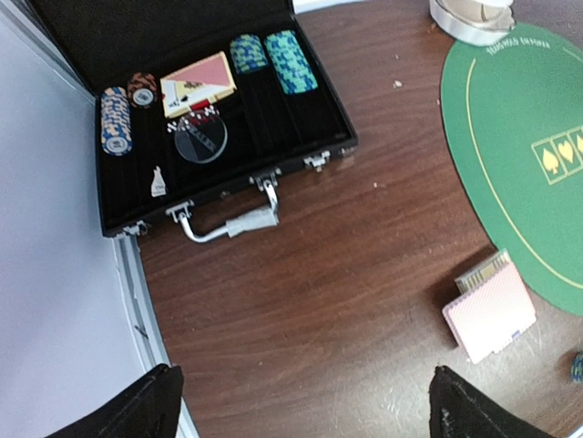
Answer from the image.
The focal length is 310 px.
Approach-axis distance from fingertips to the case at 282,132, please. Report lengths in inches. approximately 10.7 inches
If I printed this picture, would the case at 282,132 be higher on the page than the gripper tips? yes
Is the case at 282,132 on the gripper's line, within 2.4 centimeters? no
